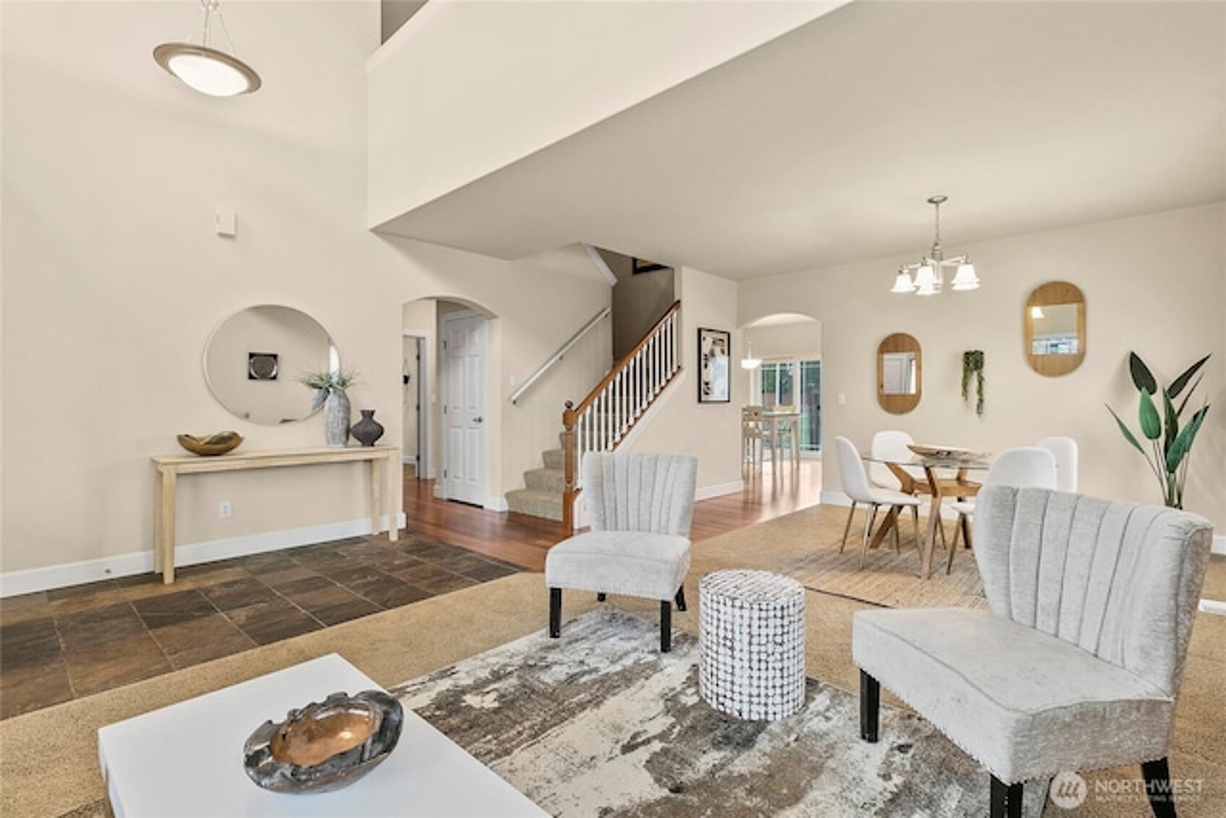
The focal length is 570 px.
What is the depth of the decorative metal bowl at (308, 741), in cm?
128.0
